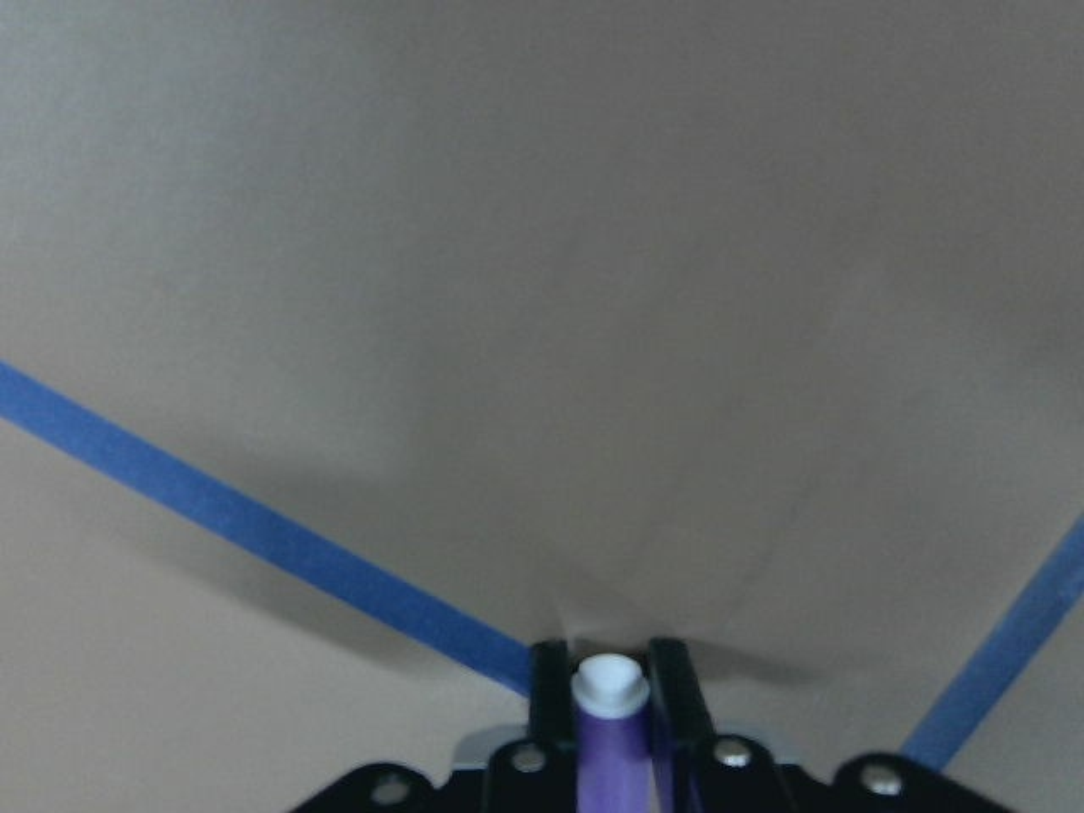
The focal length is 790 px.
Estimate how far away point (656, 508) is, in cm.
14.7
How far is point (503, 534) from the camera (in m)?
0.149
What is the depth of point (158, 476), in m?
0.150
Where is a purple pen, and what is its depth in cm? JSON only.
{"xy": [612, 690], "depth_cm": 13.7}
